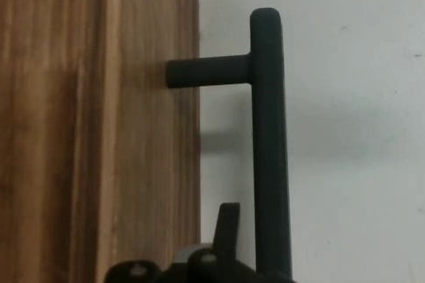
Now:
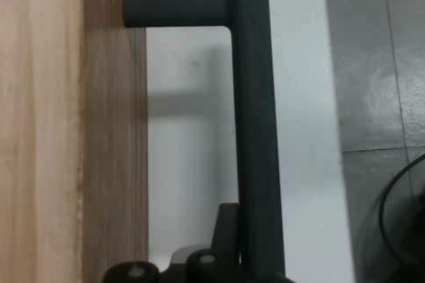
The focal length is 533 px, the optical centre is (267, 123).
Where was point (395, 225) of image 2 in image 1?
out of view
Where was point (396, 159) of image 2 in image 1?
out of view
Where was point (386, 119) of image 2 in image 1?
out of view
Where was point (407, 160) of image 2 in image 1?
out of view
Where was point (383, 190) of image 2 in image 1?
out of view
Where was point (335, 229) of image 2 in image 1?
out of view
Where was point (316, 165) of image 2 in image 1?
out of view
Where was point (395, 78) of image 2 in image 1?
out of view
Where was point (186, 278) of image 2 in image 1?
on the gripper
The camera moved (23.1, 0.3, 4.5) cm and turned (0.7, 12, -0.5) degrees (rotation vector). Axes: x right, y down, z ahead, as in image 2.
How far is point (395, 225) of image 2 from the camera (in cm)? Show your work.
Same point in image 1: out of view, so can't triangulate
Estimated depth ≈ 95.9 cm
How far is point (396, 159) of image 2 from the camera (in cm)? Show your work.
Same point in image 1: out of view, so can't triangulate
Estimated depth ≈ 97.9 cm
